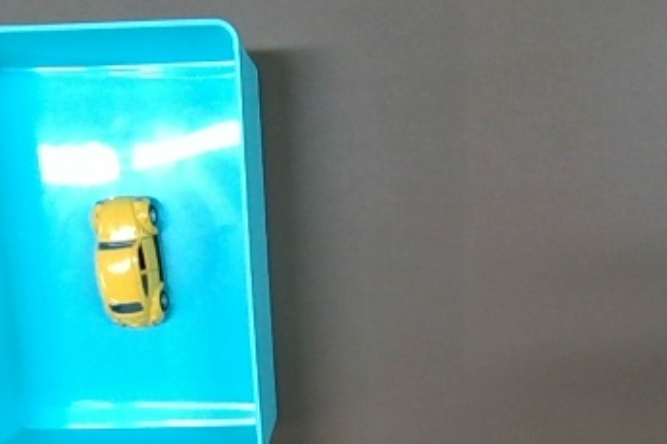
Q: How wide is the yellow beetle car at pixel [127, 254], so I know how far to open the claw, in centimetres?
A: 4.9
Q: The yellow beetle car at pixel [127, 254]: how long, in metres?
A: 0.104
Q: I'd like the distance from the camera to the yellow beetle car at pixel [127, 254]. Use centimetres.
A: 58.1
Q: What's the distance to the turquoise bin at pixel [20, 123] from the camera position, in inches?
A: 23.5
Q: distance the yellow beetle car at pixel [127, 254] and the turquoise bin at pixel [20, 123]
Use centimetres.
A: 14.3
